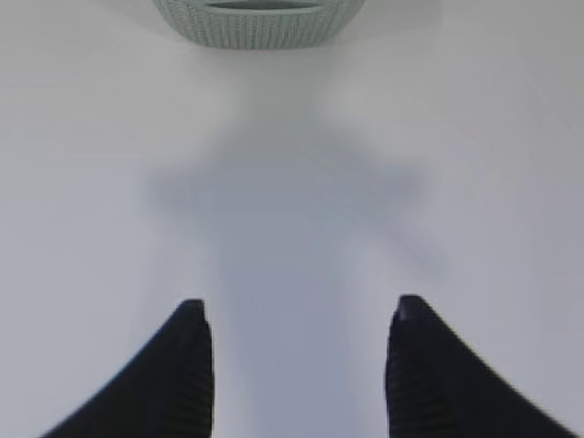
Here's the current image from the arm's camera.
[request] Compared with pixel [96, 54], is pixel [524, 425] farther from the camera? Yes or no?
[reply] no
[request] If you stretched a string from pixel [524, 425] straight to pixel [322, 282], how long would it be? No need to be exact. Answer in a sentence.
[reply] My estimate is 35 centimeters.
[request] Pixel [205, 140] and pixel [416, 399]: distance? No need to be exact. Tell me briefly.
[reply] Straight line: 36 centimeters.
